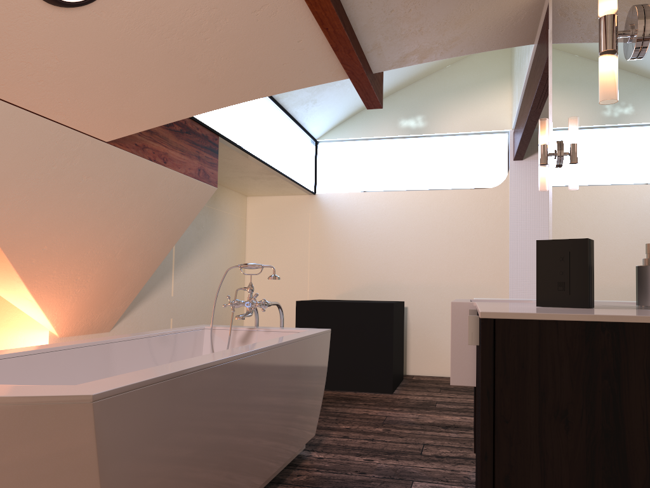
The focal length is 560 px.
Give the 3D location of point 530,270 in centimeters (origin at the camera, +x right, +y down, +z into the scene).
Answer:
(203, 4, 556)

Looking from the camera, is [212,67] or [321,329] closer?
[212,67]

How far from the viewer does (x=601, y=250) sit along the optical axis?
1.70 metres

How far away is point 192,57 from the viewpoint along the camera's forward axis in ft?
7.82

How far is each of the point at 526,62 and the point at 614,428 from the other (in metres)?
3.92

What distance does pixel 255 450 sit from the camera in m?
2.15

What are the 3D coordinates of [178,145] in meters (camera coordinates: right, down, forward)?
(-0.86, -0.71, 3.31)

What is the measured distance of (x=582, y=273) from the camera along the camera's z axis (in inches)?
50.8

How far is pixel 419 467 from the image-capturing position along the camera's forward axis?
283 cm

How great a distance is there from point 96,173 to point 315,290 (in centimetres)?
360

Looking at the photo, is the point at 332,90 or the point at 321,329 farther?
the point at 332,90

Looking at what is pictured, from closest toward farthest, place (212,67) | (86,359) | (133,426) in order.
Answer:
(133,426), (86,359), (212,67)

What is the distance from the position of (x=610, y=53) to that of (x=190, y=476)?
62.5 inches

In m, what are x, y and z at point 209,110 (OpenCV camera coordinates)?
(-0.58, -0.79, 2.85)

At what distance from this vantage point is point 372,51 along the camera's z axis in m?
2.99

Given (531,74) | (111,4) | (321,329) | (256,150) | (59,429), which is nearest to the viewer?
(59,429)

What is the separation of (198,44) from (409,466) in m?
2.21

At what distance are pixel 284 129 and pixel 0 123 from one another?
3.38 meters

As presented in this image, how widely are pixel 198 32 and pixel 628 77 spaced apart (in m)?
1.59

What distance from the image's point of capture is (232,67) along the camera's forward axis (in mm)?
2585

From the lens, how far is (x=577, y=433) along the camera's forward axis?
0.95 meters

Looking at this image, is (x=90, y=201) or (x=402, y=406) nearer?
(x=90, y=201)

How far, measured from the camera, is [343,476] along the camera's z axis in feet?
8.77
